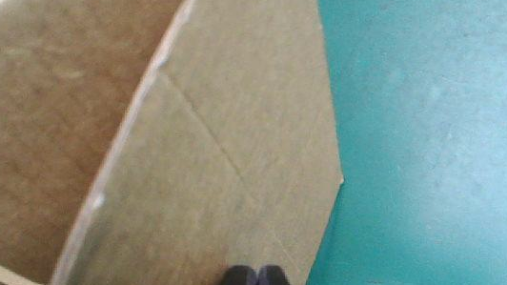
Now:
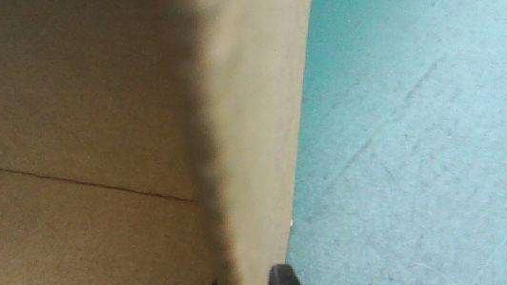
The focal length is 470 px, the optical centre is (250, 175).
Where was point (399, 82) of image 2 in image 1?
out of view
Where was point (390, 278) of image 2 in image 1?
[466, 34]
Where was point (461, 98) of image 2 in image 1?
out of view
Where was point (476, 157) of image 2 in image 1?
out of view
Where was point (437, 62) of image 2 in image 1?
out of view
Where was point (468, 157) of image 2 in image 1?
out of view
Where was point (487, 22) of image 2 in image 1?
out of view
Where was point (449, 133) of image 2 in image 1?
out of view
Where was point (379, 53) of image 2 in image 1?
out of view
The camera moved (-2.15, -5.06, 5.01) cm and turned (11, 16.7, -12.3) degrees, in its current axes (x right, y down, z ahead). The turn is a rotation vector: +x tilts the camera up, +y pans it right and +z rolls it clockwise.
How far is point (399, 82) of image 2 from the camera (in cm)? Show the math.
In image 1: out of view, so can't triangulate
Depth: about 24.2 cm
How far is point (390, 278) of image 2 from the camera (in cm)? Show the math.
In image 1: (466, 34)
Lens distortion: small
With the camera's turn undone = (466, 34) rotated by (-11, -16.7, 12.3) degrees = (325, 165)
Shift in y = 165 - 278 = -113 px
Pixels from centre = 165 - 175 = -10 px
Depth = (focal length * move down - pixels from centre * move ahead) / shift = (470 * (-5.06) - (-10) * 5.01) / (-113) = (-2378.2 - (-50.1)) / (-113) = -2328.1 / (-113) = 20.6 cm
